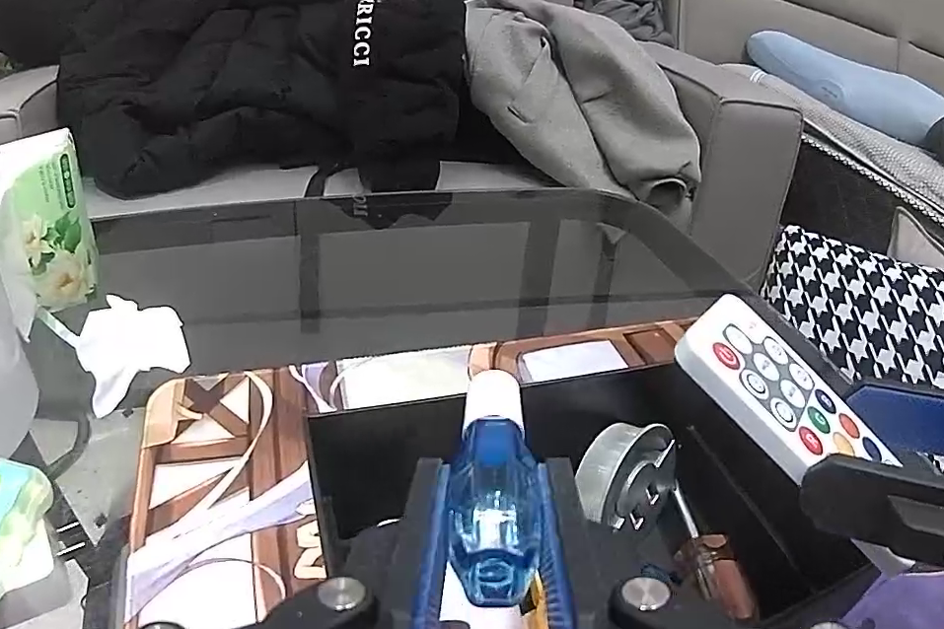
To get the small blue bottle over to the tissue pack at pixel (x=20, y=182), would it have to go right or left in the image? Left
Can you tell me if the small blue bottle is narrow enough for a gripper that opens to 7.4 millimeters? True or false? False
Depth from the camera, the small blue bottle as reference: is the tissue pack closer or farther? Farther
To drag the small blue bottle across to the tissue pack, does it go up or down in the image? Up
